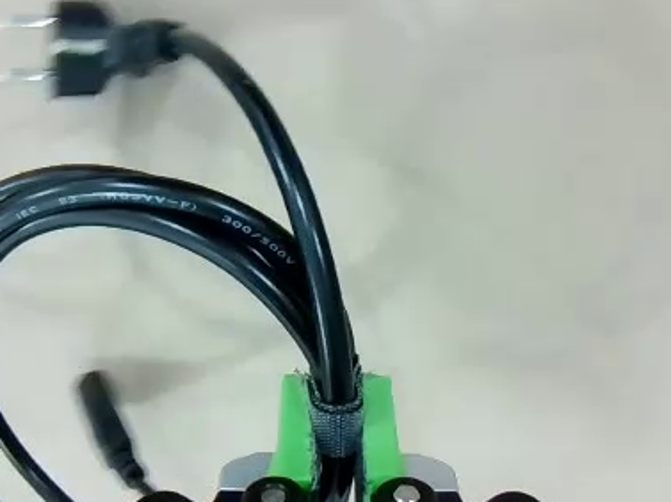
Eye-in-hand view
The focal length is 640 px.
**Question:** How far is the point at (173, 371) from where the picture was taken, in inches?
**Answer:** Looks like 10.6 inches.

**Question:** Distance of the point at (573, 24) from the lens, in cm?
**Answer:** Looks like 20.3 centimetres.

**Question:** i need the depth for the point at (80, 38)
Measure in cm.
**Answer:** About 20.0 centimetres from the camera.

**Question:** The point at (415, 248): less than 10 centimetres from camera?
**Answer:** no

